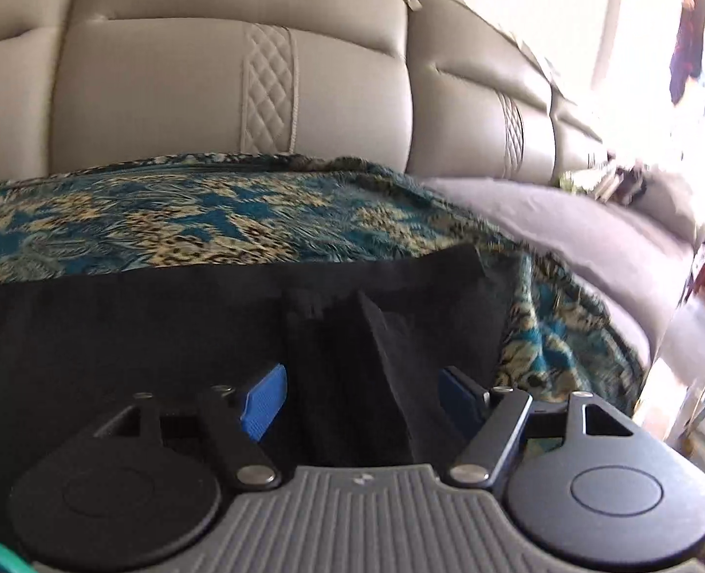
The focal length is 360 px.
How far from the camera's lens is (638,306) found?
41.3cm

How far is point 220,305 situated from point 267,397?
10.3cm

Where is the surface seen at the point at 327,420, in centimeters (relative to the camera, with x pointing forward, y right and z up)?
(14.0, -1.0, -5.3)

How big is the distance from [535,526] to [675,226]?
1514mm

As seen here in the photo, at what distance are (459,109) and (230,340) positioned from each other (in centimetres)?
75.9

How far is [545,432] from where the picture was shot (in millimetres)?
77

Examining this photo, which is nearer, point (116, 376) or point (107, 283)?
point (116, 376)

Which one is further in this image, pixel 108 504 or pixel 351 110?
pixel 351 110

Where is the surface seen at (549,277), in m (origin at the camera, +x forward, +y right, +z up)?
(0.318, 0.188, 0.008)

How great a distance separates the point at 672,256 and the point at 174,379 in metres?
1.134

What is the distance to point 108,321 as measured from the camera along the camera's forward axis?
0.159 metres

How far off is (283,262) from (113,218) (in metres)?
0.159

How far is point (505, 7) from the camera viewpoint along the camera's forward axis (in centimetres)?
84.2

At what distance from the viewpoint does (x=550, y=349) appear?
224 millimetres

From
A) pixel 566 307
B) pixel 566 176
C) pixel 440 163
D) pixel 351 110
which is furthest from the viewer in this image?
pixel 566 176

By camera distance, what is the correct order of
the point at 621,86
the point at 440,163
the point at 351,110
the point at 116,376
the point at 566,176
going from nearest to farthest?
the point at 116,376, the point at 351,110, the point at 440,163, the point at 566,176, the point at 621,86

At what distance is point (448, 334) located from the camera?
0.728 feet

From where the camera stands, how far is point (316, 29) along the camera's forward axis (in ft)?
1.701

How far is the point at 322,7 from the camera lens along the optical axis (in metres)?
0.503

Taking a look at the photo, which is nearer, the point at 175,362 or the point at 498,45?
the point at 175,362

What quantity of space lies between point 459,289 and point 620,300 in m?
0.343

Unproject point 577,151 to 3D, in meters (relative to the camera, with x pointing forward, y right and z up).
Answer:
(1.116, 0.829, 0.497)

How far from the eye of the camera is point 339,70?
1.788ft
